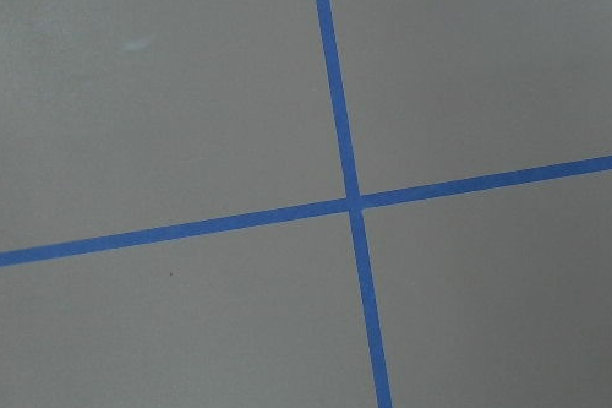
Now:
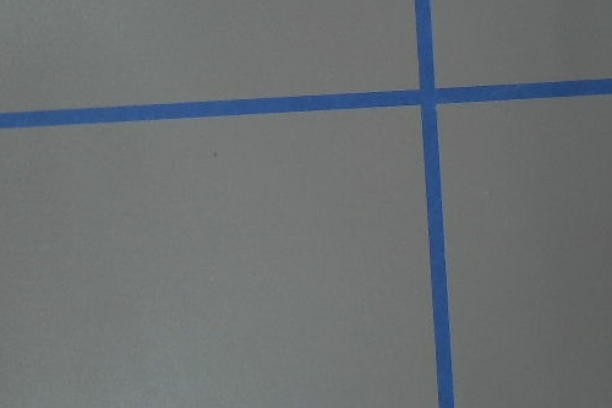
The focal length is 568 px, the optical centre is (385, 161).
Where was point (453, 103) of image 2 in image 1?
[376, 207]
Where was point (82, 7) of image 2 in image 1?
[47, 156]
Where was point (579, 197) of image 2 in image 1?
[497, 279]
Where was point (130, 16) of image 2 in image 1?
[89, 159]
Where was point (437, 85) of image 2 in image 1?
[361, 192]
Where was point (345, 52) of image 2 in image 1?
[278, 171]
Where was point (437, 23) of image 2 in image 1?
[356, 139]
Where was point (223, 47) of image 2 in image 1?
[172, 178]
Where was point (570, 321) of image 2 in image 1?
[502, 393]
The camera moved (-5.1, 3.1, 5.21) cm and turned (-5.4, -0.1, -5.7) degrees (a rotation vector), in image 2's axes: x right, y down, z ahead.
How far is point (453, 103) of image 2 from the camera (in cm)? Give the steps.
Same point in image 1: (376, 207)
Lens distortion: small
Without the rotation = (376, 207) rotated by (5.4, 0.1, 5.7) degrees = (375, 152)
Disparity in x = 375 − 453 = -78 px
Pixels from centre = 375 − 385 = -10 px
Depth = (focal length × move right − pixels from centre × move ahead) / disparity = (568 × (-5.1) − (-10) × 5.21) / (-78) = (-2896.8 − (-52.1)) / (-78) = -2844.7 / (-78) = 36.5 cm
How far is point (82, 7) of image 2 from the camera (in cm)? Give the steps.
Same point in image 1: (47, 156)
Lens distortion: small
Without the rotation = (47, 156) rotated by (5.4, 0.1, 5.7) degrees = (50, 69)
Disparity in y = 69 − 7 = 62 px
Pixels from centre = 69 − 161 = -92 px
Depth = (focal length × move down − pixels from centre × move ahead) / disparity = (568 × 3.1 − (-92) × 5.21) / 62 = (1760.8 − (-479.32)) / 62 = 2240.12 / 62 = 36.1 cm
